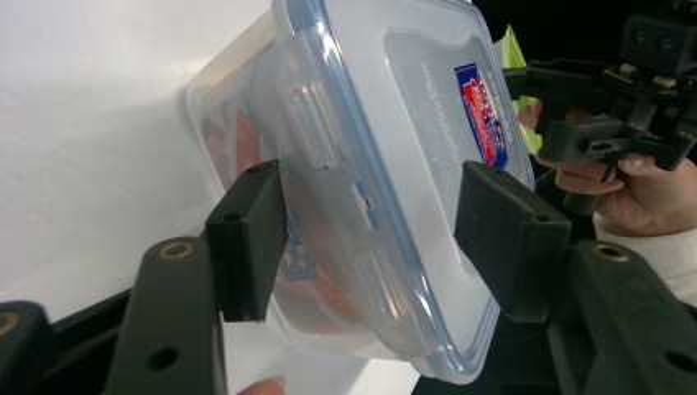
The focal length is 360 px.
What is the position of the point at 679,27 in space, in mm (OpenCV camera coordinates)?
(202, -104, 217)

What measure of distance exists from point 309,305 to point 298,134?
0.198 feet

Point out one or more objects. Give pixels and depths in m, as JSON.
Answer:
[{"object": "side latch", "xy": [308, 134], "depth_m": 0.088}]

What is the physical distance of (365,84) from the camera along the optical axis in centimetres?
9.0

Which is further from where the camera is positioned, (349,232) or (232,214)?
(349,232)

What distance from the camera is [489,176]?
8.9cm

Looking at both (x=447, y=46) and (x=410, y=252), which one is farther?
(x=447, y=46)

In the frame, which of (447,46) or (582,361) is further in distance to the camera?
(447,46)

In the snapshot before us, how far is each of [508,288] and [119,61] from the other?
0.126m

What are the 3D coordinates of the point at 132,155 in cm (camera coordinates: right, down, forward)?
(-6.5, -1.3, 10.6)

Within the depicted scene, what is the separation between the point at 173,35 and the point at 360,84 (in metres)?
0.082

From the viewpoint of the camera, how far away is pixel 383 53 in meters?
0.101

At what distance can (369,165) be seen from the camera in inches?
3.30

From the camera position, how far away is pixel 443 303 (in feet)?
0.318

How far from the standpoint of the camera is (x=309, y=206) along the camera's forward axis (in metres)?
0.091

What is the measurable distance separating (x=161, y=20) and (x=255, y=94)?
5.9cm

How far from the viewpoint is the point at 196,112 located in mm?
121

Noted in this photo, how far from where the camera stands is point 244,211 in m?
0.071
